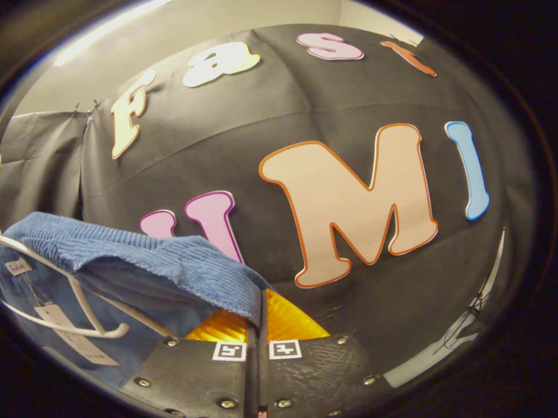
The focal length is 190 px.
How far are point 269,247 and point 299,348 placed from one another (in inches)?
11.80

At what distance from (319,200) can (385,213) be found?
13.8 centimetres

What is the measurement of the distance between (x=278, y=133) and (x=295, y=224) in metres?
0.205

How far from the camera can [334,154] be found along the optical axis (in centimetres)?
30.8

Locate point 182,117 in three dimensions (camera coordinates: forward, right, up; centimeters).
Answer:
(38.1, -24.0, 27.3)

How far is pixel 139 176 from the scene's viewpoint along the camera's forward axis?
0.395m

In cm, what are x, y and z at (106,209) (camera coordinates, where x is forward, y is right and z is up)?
(41.7, -55.9, 0.4)

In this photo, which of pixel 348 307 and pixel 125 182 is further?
pixel 125 182

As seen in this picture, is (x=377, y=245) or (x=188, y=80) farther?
(x=188, y=80)

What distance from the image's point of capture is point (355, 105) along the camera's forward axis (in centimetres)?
33.2

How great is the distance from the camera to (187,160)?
0.372 meters

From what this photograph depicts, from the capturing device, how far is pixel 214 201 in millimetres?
355

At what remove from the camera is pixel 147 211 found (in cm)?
39.3

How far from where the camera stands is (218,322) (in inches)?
3.28

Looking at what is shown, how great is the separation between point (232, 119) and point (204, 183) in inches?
6.90

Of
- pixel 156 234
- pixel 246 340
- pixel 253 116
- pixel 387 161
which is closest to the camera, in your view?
pixel 246 340

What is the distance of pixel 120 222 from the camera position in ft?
1.338
